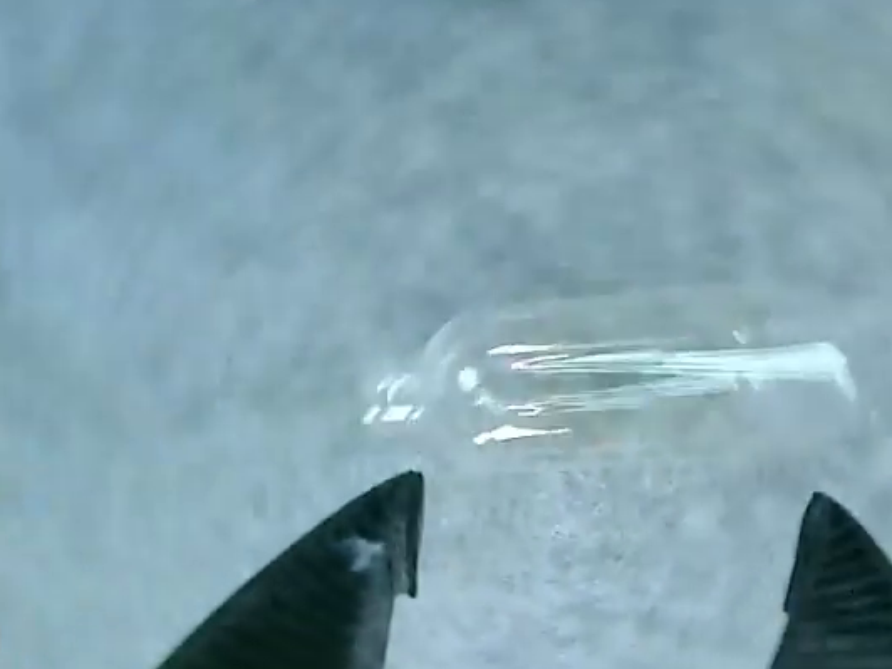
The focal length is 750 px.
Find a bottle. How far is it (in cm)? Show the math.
Pixel: (710, 369)
Opposite edges: (376, 385), (847, 363)
Span in pixels = √((847 − 376)² + (385 − 363)²) = 472 px
Physical span ≈ 13.3 cm
Distance from the camera = focal length × physical span ÷ span in pixels = 750 × 13.3 ÷ 472 = 21.1 cm
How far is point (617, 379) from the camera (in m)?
0.210
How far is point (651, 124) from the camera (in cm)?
18.3
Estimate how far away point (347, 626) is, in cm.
9.3
